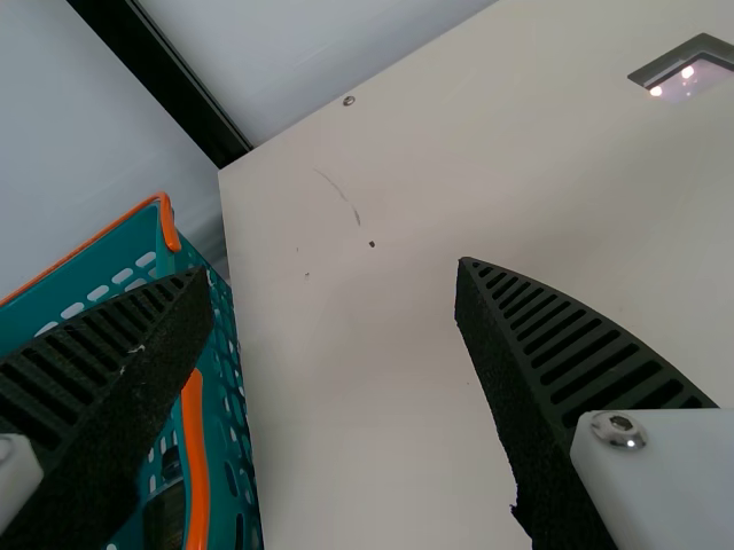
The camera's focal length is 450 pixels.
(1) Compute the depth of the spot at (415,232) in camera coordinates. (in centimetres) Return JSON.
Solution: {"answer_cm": 34.5}
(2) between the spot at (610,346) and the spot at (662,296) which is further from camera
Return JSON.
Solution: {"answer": "spot at (662,296)"}
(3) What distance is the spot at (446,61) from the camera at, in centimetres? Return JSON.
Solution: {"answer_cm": 44.0}
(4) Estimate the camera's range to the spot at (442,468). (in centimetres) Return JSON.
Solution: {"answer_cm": 24.5}
